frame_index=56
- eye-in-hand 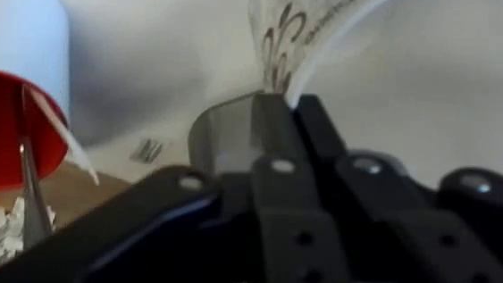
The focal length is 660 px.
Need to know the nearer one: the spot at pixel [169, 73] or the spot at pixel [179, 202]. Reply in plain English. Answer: The closer one is the spot at pixel [179, 202].
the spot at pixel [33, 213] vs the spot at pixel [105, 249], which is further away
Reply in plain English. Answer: The more distant is the spot at pixel [33, 213].
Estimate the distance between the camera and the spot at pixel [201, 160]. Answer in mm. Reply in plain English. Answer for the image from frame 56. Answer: That's 504 millimetres.
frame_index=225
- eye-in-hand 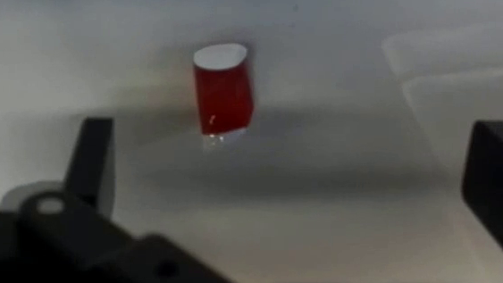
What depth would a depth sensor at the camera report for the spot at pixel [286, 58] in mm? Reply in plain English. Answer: Looks like 208 millimetres.
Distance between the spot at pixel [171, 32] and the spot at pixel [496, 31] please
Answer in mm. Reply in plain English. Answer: I'd say 102 millimetres.
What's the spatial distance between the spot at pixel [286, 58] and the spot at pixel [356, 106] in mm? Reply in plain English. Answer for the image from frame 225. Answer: 34 millimetres
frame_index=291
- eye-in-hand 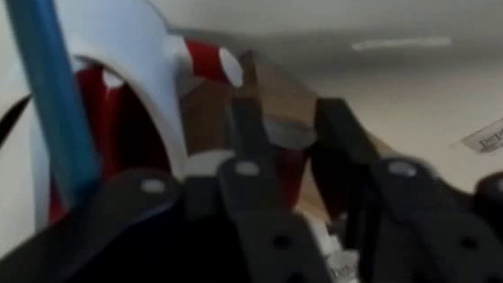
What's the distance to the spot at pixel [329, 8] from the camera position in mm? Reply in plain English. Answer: 252 millimetres or so.
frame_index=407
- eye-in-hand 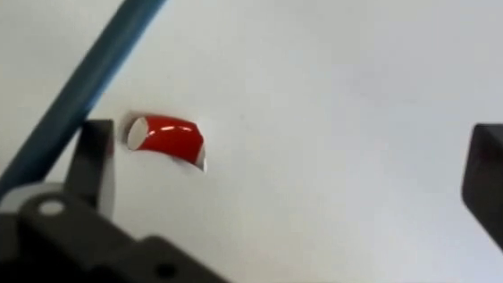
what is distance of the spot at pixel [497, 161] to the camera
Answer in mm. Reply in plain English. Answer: 153 millimetres.
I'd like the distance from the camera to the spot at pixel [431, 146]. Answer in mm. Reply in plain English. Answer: Its depth is about 336 millimetres.
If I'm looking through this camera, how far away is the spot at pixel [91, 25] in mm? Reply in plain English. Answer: Estimated at 243 millimetres.
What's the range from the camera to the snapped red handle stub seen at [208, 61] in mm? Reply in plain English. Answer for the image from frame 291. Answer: 241 millimetres, roughly.
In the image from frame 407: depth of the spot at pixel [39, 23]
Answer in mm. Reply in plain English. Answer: Somewhere near 235 millimetres.
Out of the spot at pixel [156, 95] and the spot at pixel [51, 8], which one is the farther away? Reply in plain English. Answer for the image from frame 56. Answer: I think the spot at pixel [156, 95].
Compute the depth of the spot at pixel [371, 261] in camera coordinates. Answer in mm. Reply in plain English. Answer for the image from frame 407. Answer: That's 369 millimetres.
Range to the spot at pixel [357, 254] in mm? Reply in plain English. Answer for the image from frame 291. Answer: About 138 millimetres.
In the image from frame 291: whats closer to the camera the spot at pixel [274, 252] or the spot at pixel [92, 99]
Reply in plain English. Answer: The spot at pixel [274, 252] is closer.
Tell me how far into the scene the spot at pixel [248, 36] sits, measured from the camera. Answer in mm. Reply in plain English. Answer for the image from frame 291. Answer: Roughly 260 millimetres.
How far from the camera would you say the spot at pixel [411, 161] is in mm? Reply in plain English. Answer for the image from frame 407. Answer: Roughly 337 millimetres.
